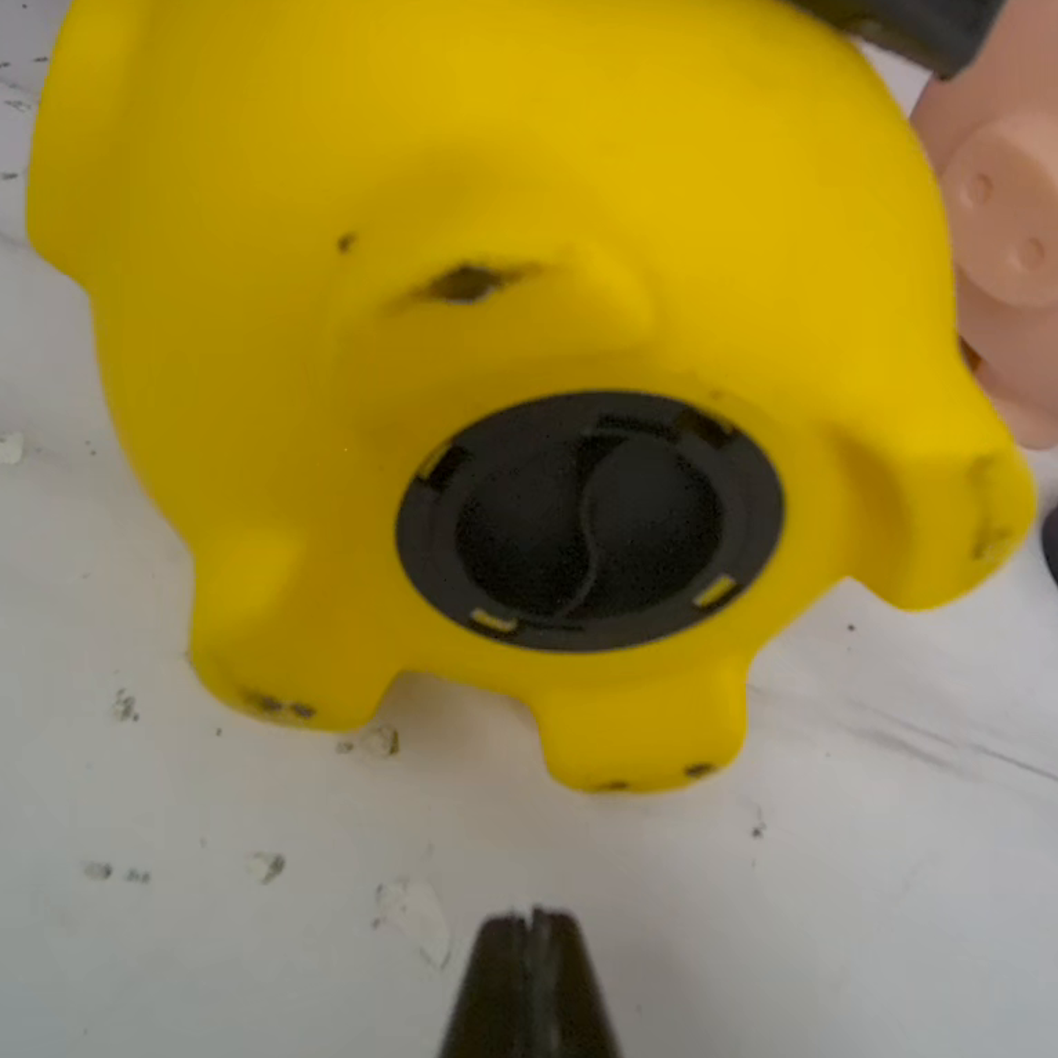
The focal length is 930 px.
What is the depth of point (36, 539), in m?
0.143
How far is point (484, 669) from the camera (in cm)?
12.3
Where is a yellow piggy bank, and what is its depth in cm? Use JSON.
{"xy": [492, 223], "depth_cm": 7.9}
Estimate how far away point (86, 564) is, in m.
0.143
